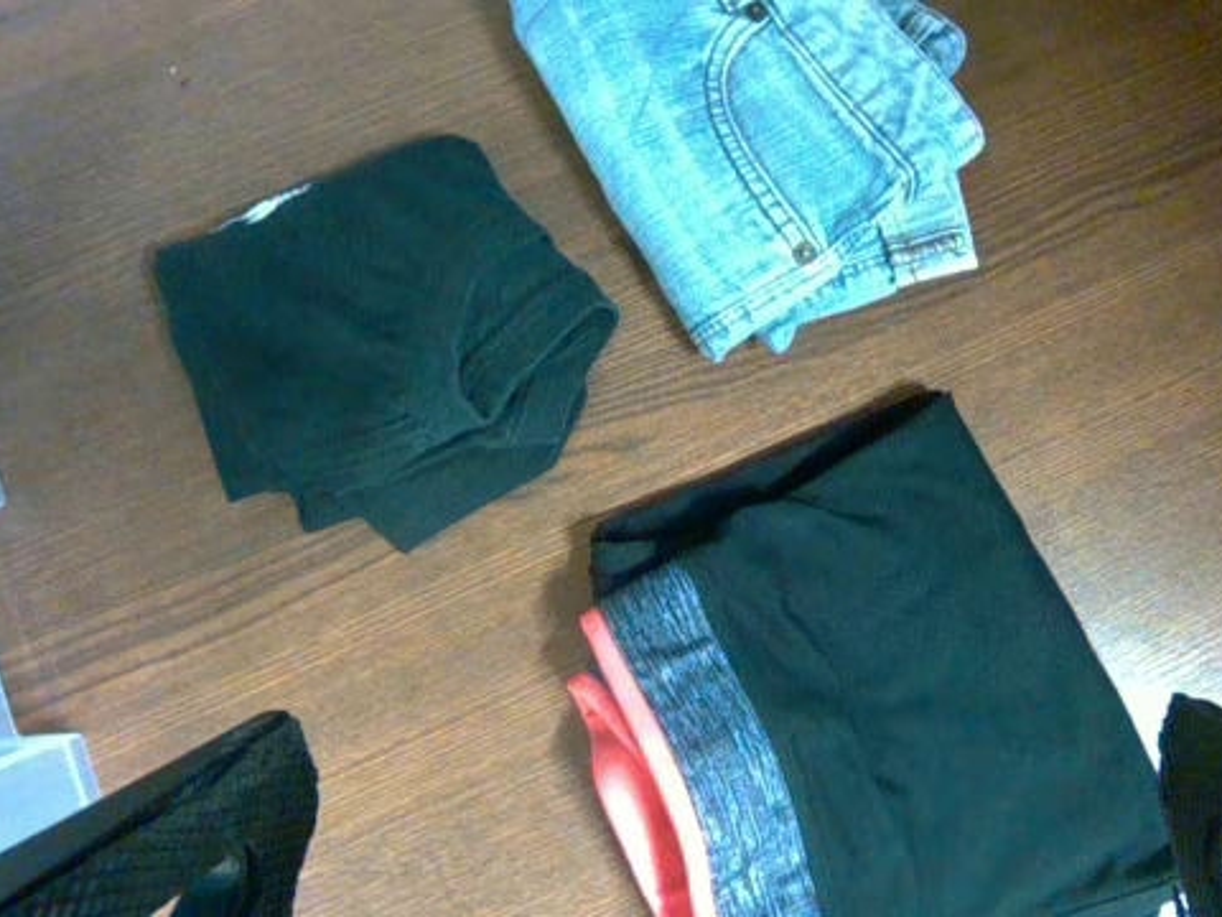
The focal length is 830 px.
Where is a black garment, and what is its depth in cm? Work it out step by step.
Position in the image: (390, 322)
Edges: (209, 434), (574, 266)
Size in the image = sqrt((574 - 209)^2 + (434 - 266)^2) = 402 px
Real size ≈ 16.4 cm
Distance from the camera = focal length * real size / size in the image = 830 * 16.4 / 402 = 33.9 cm
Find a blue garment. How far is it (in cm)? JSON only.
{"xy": [775, 126], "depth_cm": 35.2}
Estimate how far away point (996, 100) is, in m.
0.402
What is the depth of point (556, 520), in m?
0.359
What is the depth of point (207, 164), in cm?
38.2
